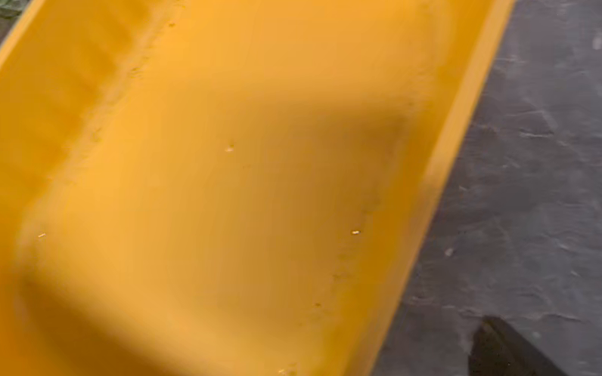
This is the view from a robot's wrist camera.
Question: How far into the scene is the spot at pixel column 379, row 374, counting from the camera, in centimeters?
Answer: From the lens, the spot at pixel column 379, row 374 is about 21.2 centimeters away.

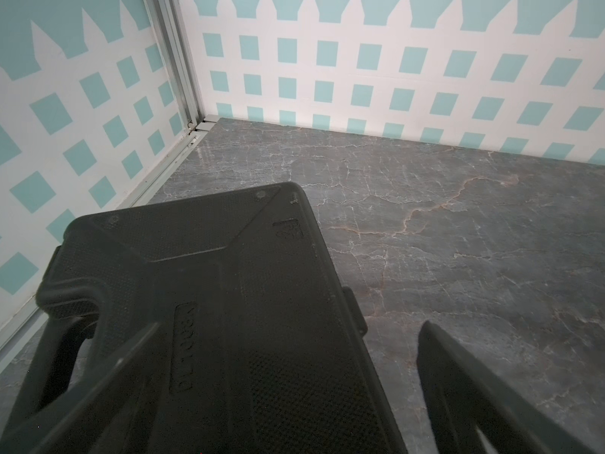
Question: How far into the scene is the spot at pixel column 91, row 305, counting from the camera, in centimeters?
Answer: From the lens, the spot at pixel column 91, row 305 is about 15.1 centimeters away.

